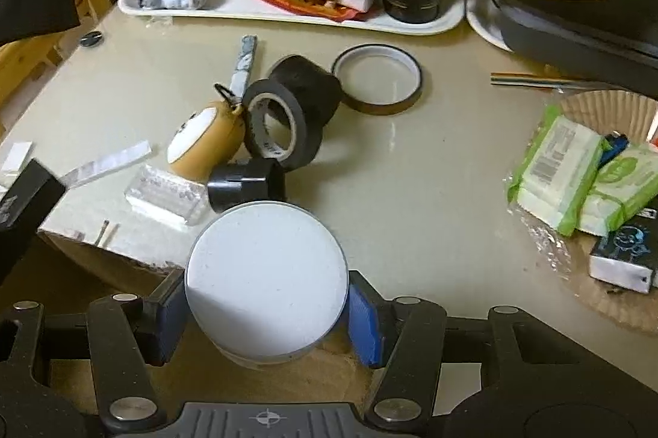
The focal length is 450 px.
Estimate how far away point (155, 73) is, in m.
0.464
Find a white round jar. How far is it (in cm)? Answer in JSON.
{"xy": [265, 284], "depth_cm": 12.9}
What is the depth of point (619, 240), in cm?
23.1
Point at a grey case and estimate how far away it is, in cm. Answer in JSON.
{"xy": [592, 38], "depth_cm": 30.1}
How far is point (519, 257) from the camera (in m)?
0.282
